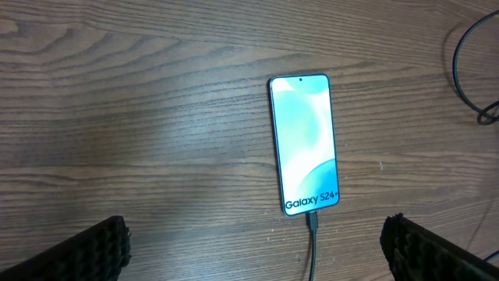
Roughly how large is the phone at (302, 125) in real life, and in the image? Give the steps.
Actual size ≈ 15.4 cm
Edges: (297, 76), (312, 210)
Size in pixels = √((312 - 297)² + (210 - 76)²) = 135 px
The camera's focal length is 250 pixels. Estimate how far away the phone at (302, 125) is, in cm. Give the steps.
Depth = focal length · actual size / size in pixels = 250 · 15.4 / 135 = 28.5 cm
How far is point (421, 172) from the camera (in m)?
0.36
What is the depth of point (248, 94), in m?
0.27
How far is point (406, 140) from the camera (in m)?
0.35
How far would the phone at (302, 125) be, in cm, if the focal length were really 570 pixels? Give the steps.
Depth = focal length · actual size / size in pixels = 570 · 15.4 / 135 = 65.0 cm
